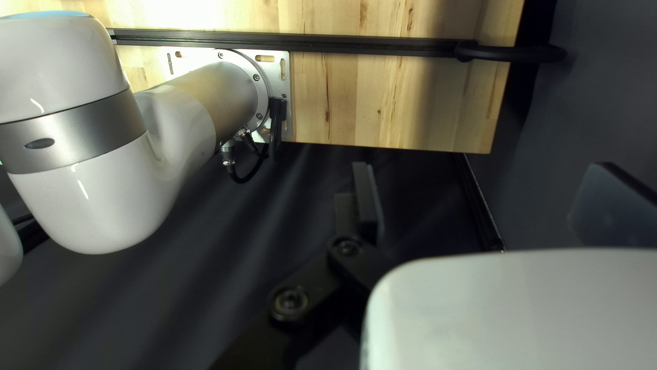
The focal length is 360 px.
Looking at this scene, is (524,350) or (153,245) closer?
(524,350)

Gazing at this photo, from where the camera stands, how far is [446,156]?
972 millimetres

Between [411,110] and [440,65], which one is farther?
[411,110]

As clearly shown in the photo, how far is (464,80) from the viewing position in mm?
472

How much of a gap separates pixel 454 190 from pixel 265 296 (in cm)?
50.4

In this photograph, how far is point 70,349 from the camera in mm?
478

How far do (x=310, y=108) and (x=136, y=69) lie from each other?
0.266 metres

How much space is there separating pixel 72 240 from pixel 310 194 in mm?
584

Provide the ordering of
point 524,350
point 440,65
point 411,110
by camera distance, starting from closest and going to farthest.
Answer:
point 524,350
point 440,65
point 411,110

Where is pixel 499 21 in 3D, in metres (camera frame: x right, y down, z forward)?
(0.207, -0.192, 0.432)

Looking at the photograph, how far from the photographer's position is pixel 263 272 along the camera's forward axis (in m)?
0.615

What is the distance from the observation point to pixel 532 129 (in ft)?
1.838

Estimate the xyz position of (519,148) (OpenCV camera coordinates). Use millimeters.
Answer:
(321, -56, 601)

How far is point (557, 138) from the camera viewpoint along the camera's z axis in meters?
0.496

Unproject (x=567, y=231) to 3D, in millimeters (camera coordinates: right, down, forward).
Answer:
(316, 63, 474)

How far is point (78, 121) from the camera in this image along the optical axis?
0.803 feet

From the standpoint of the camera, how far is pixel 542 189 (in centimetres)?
53.5

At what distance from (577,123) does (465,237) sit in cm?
30.4

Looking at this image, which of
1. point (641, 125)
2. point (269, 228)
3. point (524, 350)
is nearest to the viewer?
point (524, 350)

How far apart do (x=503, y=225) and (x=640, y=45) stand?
0.367 metres

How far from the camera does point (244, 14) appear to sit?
0.480 m

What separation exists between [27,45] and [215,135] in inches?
7.33
